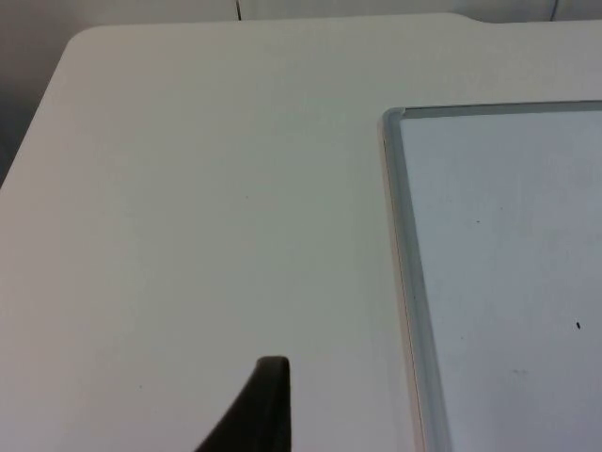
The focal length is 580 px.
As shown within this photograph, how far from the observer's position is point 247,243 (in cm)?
48.9

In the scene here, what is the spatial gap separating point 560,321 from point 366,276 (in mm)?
145

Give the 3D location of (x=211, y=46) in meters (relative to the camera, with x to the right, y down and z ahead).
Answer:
(-0.112, -0.228, 0.697)

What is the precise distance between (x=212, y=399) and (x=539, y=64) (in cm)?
51.1

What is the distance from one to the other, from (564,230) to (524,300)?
3.40 inches

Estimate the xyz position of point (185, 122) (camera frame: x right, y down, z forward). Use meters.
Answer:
(-0.123, -0.118, 0.600)

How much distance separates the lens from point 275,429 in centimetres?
8.9

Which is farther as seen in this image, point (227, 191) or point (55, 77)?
point (55, 77)

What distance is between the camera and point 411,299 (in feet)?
1.455

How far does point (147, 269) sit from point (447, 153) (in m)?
0.297

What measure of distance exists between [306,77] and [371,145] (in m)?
0.135

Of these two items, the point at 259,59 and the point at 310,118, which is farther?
the point at 259,59

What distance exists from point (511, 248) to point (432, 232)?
0.064 m

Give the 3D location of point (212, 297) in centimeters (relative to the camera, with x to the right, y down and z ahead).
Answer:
(-7.3, 4.8, 45.3)

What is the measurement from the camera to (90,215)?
1.688ft

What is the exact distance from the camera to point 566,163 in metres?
0.538

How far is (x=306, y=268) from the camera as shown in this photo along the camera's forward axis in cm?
46.9

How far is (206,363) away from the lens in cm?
41.5

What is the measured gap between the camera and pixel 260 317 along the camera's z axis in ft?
1.440

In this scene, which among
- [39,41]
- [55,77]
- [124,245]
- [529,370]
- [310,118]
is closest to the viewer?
[529,370]

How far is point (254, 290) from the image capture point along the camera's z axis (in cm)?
45.6

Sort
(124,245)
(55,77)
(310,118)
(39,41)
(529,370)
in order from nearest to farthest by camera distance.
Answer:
(529,370)
(124,245)
(310,118)
(55,77)
(39,41)

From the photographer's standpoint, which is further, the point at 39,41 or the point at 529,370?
the point at 39,41
